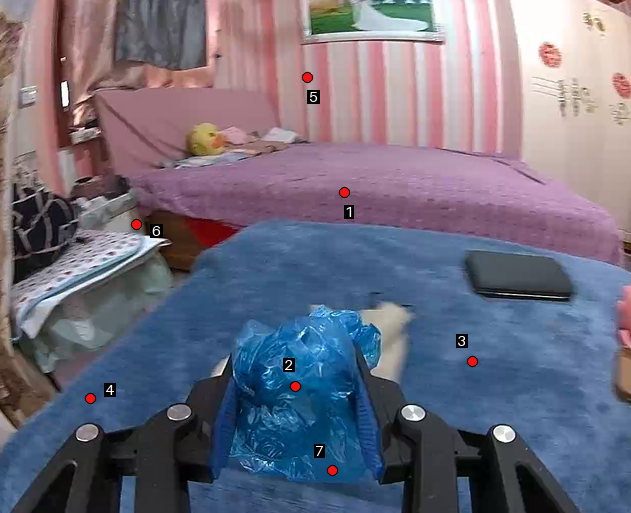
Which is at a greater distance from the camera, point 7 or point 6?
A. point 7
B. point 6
B

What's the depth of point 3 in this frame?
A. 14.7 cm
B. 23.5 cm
B

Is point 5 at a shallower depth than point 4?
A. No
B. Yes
A

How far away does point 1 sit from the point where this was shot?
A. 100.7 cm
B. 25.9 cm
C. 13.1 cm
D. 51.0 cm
A

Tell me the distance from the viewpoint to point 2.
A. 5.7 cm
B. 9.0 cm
B

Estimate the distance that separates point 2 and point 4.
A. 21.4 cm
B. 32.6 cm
A

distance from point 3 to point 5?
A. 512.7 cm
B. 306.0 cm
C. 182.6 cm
B

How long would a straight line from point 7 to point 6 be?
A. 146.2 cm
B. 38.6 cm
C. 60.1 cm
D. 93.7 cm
A

